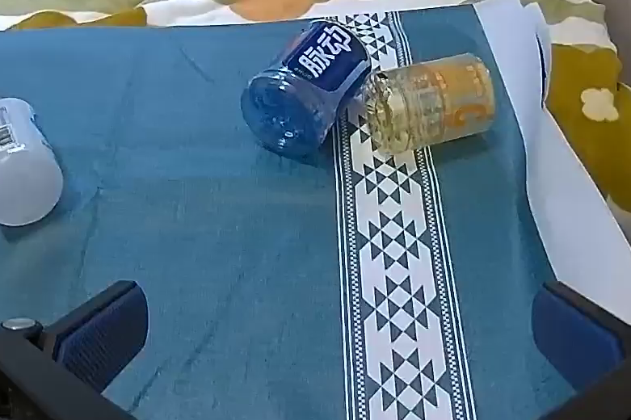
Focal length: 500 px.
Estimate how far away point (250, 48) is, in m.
0.38
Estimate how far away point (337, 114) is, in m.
0.30
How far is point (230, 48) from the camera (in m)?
0.38
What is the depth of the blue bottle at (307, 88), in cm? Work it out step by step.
Actual size ~ 4.9 cm
Edges: (274, 65), (340, 111)
Size in the image = sqrt((340 - 274)**2 + (111 - 65)**2) = 80 px
Distance from the camera = focal length * actual size / size in the image = 500 * 4.9 / 80 = 30.6 cm
